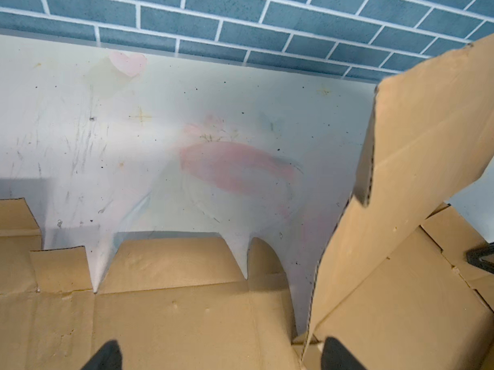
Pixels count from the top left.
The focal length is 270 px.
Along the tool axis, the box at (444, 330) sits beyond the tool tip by 17 centimeters.
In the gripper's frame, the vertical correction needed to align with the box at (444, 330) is 21 centimeters down.
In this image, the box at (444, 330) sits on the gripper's right.
